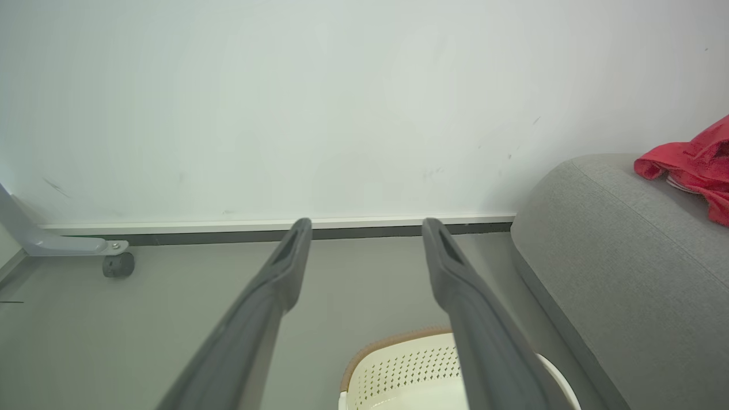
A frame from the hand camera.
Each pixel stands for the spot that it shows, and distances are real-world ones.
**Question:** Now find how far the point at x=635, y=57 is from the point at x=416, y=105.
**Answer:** 19.5 inches.

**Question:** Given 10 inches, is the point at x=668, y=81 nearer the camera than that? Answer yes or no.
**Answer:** No.

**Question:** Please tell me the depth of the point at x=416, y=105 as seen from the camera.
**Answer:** 22.8 inches.

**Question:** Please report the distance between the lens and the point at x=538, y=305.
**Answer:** 25.0 inches.

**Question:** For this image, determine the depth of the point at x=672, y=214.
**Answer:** 15.6 inches.

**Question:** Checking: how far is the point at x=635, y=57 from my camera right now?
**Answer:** 22.8 inches.

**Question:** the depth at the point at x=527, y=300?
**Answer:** 25.6 inches.

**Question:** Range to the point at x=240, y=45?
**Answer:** 18.6 inches.

